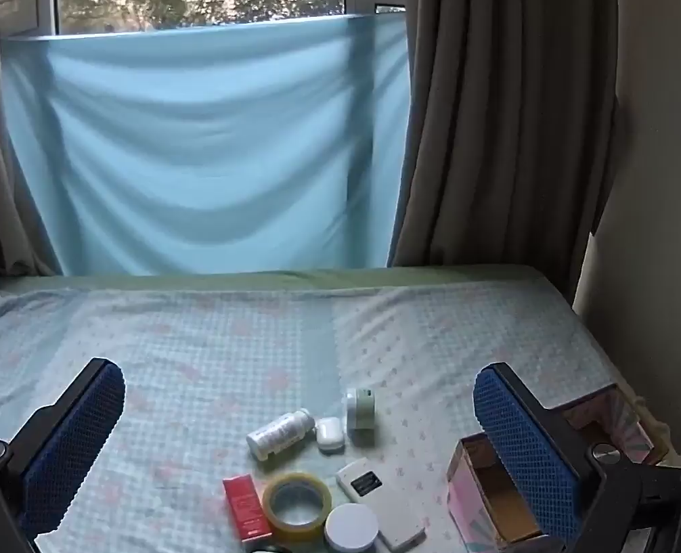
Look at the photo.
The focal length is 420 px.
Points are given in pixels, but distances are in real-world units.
How far is the spot at pixel (266, 102) away from the spot at pixel (65, 335)?
78.4 centimetres.
Is the spot at pixel (128, 386) nearer to the point the photo was taken from than the spot at pixel (427, 124)? True or false?
True.
Distance of the spot at pixel (271, 164) relative to the spot at pixel (526, 293)?
76.5 centimetres.
Which is farther from the spot the photo was taken from, the spot at pixel (271, 164) or the spot at pixel (430, 18)?
The spot at pixel (271, 164).
